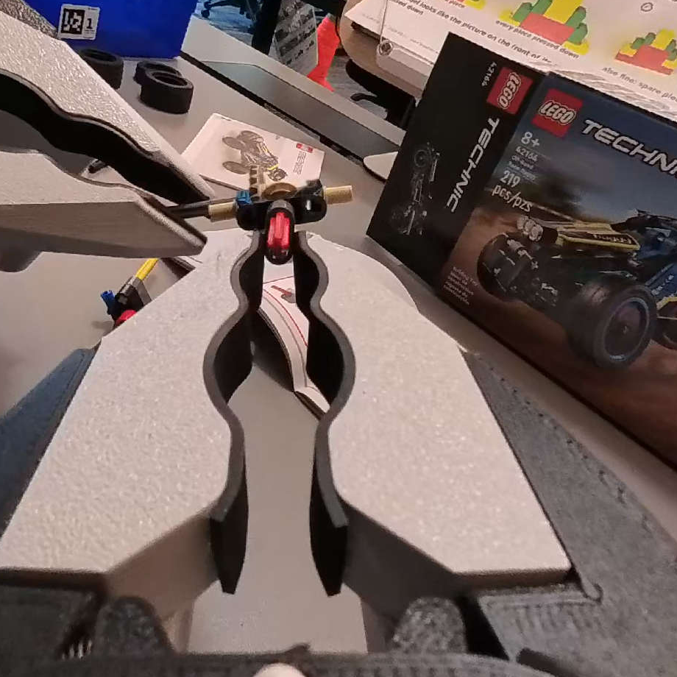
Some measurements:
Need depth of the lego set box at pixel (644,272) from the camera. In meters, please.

0.306 meters

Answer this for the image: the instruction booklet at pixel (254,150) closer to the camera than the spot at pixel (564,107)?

nope

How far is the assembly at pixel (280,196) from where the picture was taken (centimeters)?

15.3 centimeters

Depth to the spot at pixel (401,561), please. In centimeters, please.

7.0 centimeters

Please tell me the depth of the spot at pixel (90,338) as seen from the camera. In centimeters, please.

24.3 centimeters

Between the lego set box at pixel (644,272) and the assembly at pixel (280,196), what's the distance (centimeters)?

22.4 centimeters

